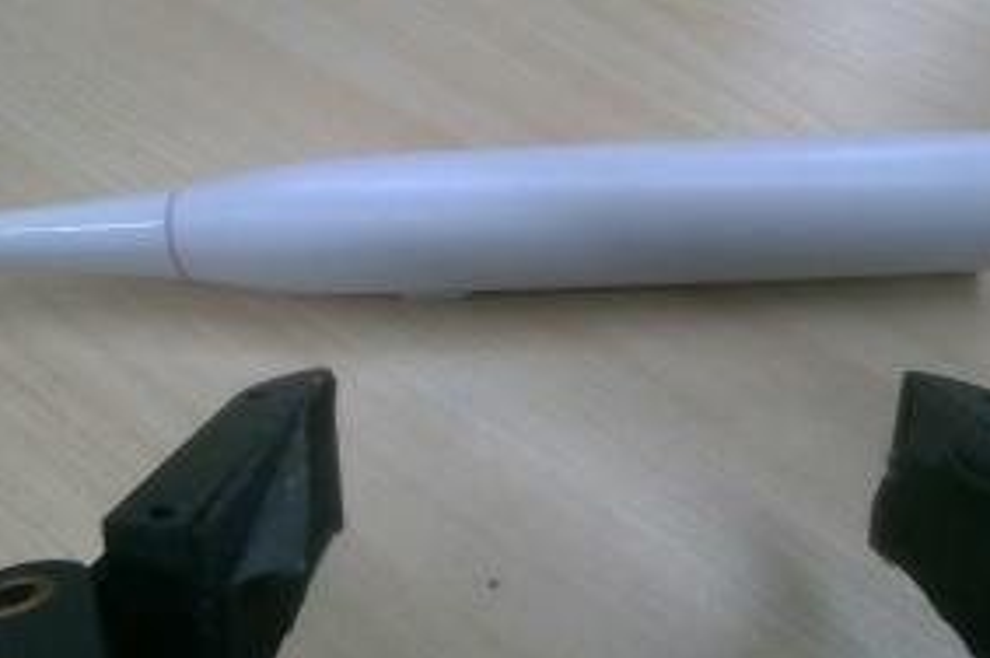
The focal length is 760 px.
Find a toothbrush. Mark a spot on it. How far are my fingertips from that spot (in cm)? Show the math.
Where the fingertips would meet: at (601, 404), depth ~ 11.2 cm
Toothbrush: at (669, 211), depth ~ 13.2 cm
Forward = object depth - fingertip depth = 13.2 - 11.2 = 2.0 cm
Right of the fingertips ~ 1.4 cm
Down from the fingertips ~ -3.2 cm
Straight-line distance = sqrt(forward**2 + right**2 + down**2) = sqrt(2.0**2 + 1.4**2 + (-3.2)**2) = 4.0 cm
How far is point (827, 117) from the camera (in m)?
0.17
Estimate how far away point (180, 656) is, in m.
0.06
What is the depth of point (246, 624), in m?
0.07
